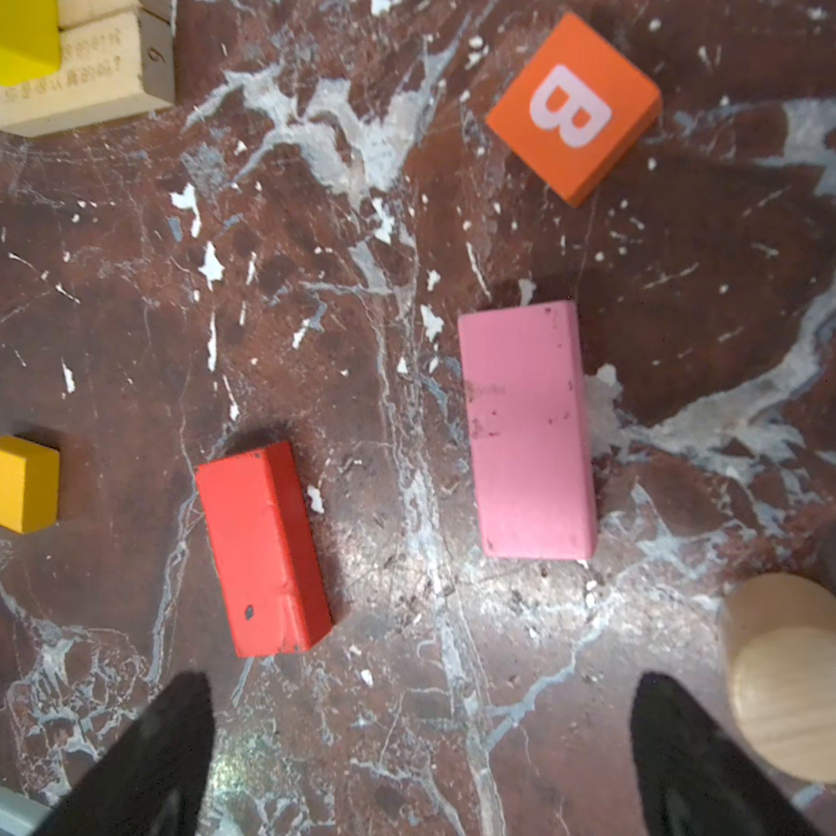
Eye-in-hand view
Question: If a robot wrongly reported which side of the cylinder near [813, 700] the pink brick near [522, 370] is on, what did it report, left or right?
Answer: right

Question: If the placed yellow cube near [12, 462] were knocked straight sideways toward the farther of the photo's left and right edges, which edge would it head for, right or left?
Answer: right

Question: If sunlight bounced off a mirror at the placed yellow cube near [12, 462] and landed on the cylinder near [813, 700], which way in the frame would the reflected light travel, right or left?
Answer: right

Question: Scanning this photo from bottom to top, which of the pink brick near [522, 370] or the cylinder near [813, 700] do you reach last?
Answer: the pink brick

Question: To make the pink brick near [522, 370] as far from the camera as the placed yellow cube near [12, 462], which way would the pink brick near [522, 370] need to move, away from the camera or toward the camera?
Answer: away from the camera

